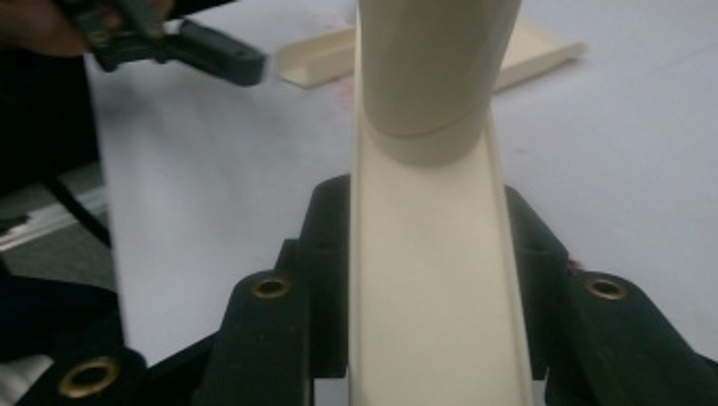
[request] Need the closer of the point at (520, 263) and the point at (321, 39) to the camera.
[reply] point at (520, 263)
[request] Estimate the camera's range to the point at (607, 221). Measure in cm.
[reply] 22.2
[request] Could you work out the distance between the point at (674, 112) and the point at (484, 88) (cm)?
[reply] 24.8
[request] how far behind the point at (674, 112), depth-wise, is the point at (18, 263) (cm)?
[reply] 88.3
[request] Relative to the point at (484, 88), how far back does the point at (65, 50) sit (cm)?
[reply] 17.6
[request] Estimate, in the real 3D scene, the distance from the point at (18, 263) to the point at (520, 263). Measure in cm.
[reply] 137.6
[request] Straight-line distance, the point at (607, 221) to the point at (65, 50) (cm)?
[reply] 30.0
